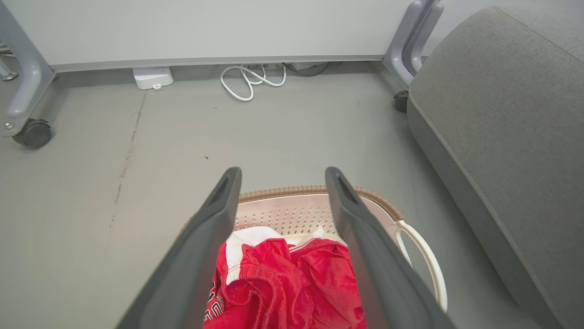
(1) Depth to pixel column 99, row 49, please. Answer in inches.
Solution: about 19.4 inches
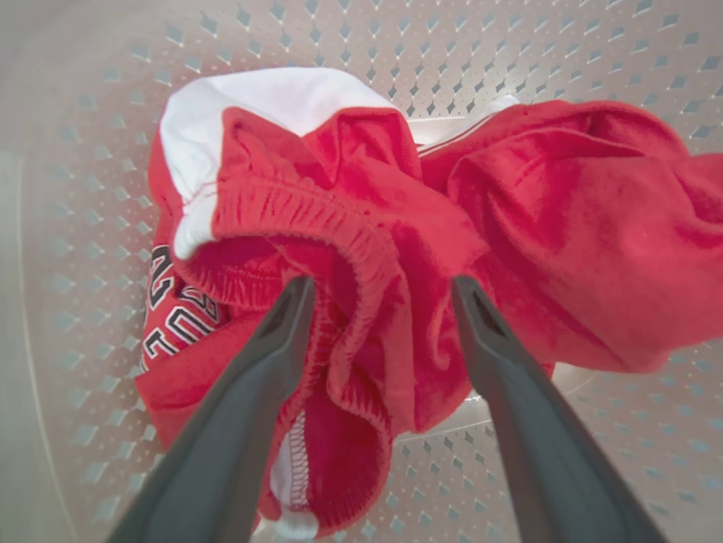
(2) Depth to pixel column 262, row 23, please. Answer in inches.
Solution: about 5.2 inches
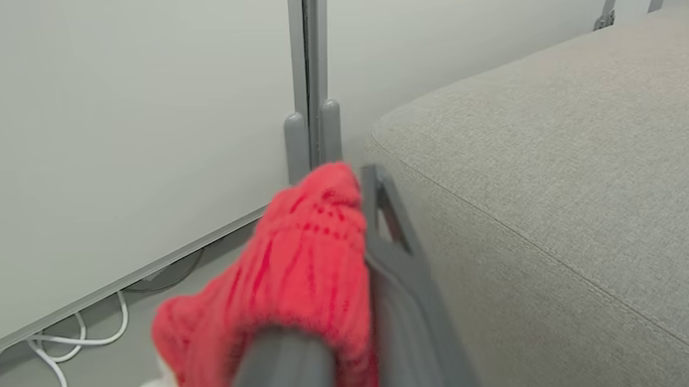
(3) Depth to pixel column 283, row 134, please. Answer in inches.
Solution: about 32.7 inches
